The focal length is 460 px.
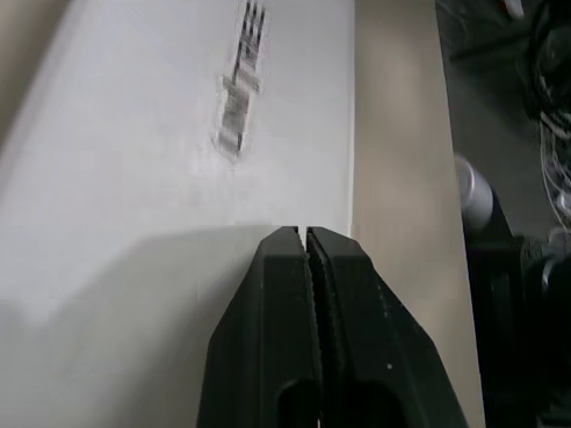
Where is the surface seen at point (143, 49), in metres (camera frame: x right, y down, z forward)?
(-0.031, -0.036, 0.098)

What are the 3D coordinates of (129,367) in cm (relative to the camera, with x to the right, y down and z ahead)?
(-2.7, 2.7, 7.9)

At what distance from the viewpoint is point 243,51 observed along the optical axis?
11.5 cm

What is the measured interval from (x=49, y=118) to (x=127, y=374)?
0.049 metres

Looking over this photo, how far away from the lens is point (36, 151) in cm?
8.0

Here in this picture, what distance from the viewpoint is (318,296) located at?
7.4 centimetres

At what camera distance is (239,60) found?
11.3 cm

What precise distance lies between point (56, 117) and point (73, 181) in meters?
0.013

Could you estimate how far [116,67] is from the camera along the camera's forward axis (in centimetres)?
9.4

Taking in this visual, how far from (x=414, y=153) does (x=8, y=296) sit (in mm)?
180

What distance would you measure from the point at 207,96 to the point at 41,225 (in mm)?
47

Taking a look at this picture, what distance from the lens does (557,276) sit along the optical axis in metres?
0.312

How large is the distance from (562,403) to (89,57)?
352 mm

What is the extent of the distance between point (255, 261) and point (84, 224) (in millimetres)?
32

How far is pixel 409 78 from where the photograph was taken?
9.07 inches

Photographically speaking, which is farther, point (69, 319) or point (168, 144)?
point (168, 144)

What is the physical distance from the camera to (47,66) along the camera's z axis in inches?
3.48

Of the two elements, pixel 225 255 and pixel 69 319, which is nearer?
pixel 69 319

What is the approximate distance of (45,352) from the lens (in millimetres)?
72

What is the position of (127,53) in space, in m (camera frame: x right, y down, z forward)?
(-0.034, -0.034, 0.096)
